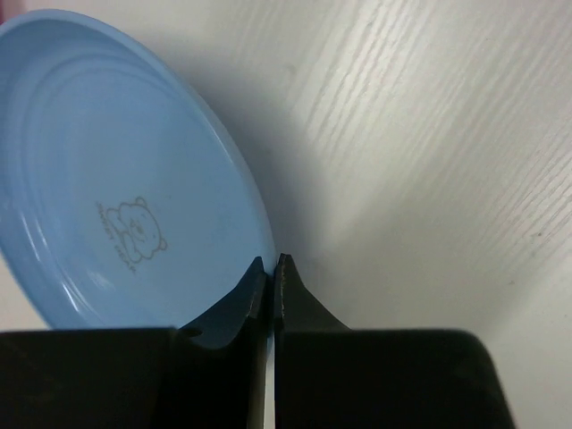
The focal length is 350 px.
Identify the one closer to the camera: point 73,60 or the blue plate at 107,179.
Point 73,60, it seems.
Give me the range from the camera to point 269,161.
It's about 16.7 cm away.
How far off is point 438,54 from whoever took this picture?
Point 438,54 sits about 13.4 cm away.
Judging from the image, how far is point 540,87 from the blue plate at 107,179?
About 19.8 cm.
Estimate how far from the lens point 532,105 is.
12.8 cm from the camera.
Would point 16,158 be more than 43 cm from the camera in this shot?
no
